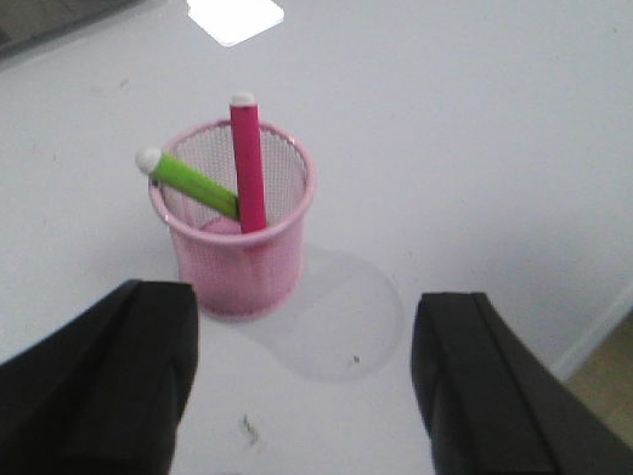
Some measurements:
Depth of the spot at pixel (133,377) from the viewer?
approx. 0.089 m
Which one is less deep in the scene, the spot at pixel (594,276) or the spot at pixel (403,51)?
the spot at pixel (594,276)
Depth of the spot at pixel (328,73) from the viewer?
approx. 0.509 m
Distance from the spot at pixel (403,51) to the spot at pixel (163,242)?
approx. 0.279 m
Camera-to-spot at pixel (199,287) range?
approx. 0.359 m
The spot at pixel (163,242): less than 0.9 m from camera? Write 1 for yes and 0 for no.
1
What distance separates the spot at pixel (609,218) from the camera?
approx. 0.442 m
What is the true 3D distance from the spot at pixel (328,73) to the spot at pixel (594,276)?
approx. 0.264 m
